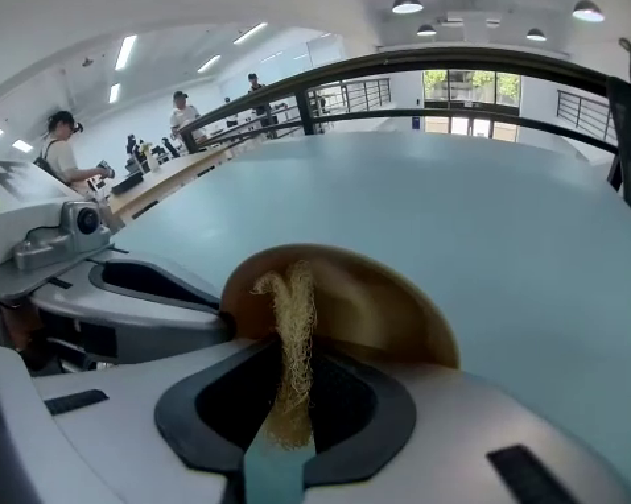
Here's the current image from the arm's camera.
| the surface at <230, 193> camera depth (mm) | 458 |
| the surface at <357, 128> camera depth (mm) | 4388 |
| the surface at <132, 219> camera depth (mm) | 819 |
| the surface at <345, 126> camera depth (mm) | 4269 |
